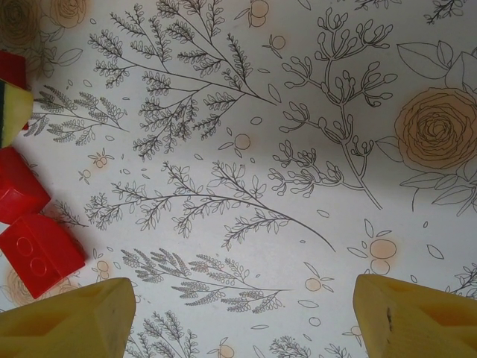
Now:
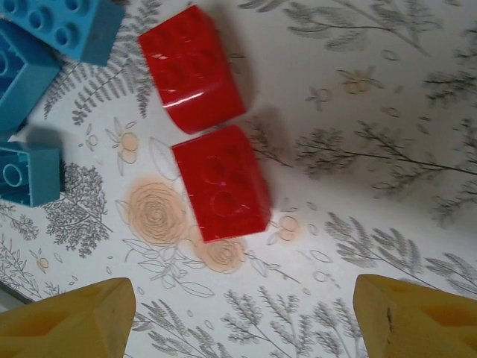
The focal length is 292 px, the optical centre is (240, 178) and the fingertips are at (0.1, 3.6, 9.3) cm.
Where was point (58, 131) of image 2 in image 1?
out of view
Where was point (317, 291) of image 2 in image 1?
[139, 310]
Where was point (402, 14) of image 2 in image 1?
[106, 112]
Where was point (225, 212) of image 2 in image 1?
[41, 273]
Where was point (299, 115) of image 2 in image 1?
[79, 191]
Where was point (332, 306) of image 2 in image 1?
[153, 319]
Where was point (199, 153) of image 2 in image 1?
[12, 237]
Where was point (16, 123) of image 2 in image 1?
out of view
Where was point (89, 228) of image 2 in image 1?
out of view
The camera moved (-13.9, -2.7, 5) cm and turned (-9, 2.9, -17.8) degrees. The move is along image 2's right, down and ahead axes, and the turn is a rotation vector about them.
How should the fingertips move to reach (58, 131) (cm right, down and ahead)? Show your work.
Same point in image 1: out of view, so can't triangulate
Depth by eye ≈ 17.3 cm
Right of the camera = (x - centre x) · depth / focal length = (58 - 240) · 17.3 / 292 = -10.8 cm
Down from the camera = (y - centre y) · depth / focal length = (131 - 178) · 17.3 / 292 = -2.8 cm
Offset = (right, down, depth) - fingertips = (-10.8, -2.8, 17.3) - (0.1, 3.6, 9.3) = (-10.9, -6.4, 8.0) cm
Is that point where the fingertips would close? no
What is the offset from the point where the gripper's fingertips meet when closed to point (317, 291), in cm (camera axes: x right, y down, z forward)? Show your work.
Same point in image 1: (139, 310)
Lens distortion: small
Without the rotation = (139, 310) rotated by (9, -2.9, 17.8) degrees = (100, 223)
Shift in x = 100 - 317 = -217 px
Pixels from centre = 100 - 240 = -140 px
Depth = (focal length · move right - pixels from centre · move ahead) / shift = (292 · (-13.9) - (-140) · 5) / (-217) = (-4058.8 - (-700)) / (-217) = -3358.8 / (-217) = 15.5 cm
Right of the camera = (x - centre x) · depth / focal length = (317 - 240) · 15.5 / 292 = 4.1 cm
Down from the camera = (y - centre y) · depth / focal length = (291 - 178) · 15.5 / 292 = 6.0 cm
Offset = (right, down, depth) - fingertips = (4.1, 6.0, 15.5) - (0.1, 3.6, 9.3) = (4.0, 2.4, 6.2) cm
Is that point where the fingertips would close? no
